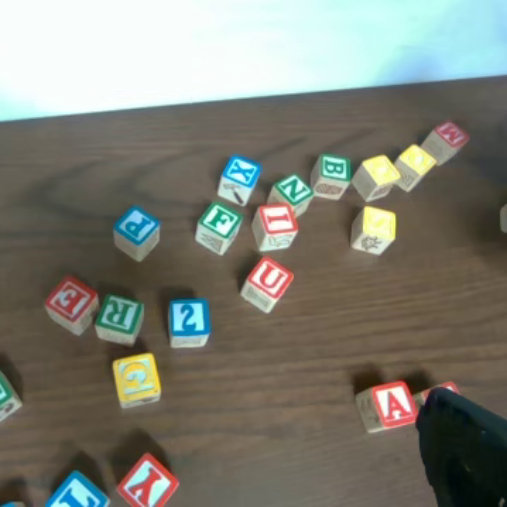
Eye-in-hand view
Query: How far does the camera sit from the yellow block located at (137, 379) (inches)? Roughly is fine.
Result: 13 in.
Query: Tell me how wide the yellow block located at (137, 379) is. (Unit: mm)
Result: 30 mm.
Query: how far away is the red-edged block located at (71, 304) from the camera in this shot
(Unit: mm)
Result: 350 mm.
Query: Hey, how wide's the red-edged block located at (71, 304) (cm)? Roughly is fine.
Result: 4 cm.
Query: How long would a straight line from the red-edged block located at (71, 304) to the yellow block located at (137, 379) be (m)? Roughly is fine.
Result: 0.08 m.
